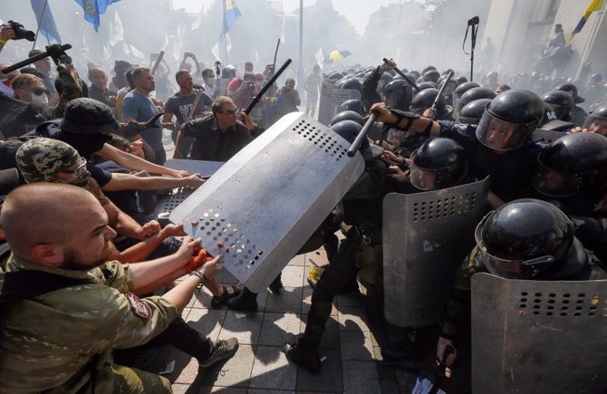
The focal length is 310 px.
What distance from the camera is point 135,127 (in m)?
4.09

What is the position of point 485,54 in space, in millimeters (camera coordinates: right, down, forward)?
(19585, -15336, 33688)

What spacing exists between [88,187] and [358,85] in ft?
24.6

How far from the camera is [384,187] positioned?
2.92m

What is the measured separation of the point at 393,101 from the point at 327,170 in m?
5.14

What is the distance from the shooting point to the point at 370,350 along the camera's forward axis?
3020mm

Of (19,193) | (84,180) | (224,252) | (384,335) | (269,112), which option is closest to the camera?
(19,193)

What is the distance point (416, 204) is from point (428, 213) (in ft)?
0.54

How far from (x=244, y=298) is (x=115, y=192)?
166 centimetres

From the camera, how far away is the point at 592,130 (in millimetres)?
3938

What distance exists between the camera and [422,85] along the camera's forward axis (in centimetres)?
818

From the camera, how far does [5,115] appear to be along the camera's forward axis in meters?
4.14

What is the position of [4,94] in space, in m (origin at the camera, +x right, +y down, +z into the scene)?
(-3.98, -1.36, 4.15)

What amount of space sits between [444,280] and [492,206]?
837 mm

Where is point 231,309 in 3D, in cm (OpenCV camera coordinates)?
(-80, 124, 345)

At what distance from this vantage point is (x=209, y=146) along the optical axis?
4.08 meters

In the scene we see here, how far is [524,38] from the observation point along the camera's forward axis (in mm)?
27953

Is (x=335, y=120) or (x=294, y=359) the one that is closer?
(x=294, y=359)

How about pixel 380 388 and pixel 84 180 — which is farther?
pixel 380 388

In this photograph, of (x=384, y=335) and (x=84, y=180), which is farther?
(x=384, y=335)

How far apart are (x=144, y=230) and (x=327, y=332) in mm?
2015

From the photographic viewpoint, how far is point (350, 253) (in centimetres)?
294

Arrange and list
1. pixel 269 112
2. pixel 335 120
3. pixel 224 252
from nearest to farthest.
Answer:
1. pixel 224 252
2. pixel 335 120
3. pixel 269 112
